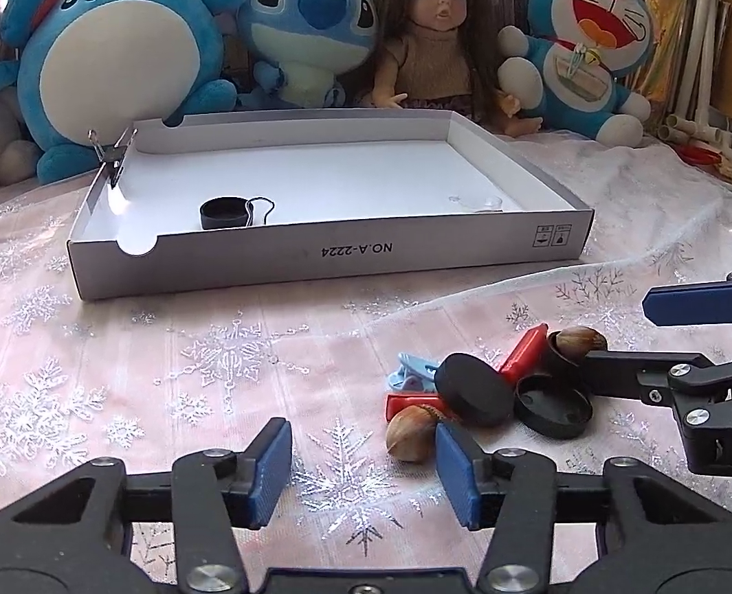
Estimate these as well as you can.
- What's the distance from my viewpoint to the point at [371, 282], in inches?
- 10.5 in.
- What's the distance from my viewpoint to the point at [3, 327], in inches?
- 8.4 in.
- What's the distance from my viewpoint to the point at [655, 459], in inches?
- 6.7 in.
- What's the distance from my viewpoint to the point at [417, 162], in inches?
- 16.6 in.
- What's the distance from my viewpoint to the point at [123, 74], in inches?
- 14.5 in.
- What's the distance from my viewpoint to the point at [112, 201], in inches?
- 12.1 in.
